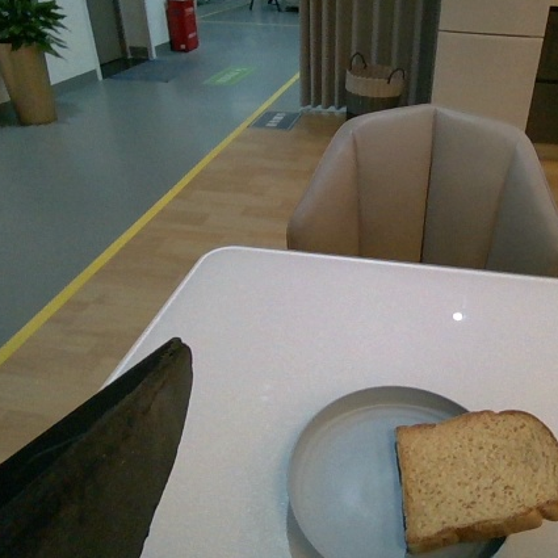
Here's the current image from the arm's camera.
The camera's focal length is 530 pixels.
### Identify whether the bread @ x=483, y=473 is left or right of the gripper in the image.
Right

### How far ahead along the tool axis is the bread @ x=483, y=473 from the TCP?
0.198 meters

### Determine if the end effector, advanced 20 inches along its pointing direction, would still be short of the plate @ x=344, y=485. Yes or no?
No

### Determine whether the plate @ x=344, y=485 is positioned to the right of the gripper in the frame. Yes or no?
No

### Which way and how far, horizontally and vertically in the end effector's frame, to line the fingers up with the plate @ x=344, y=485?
0.019 meters left and 0.337 meters down

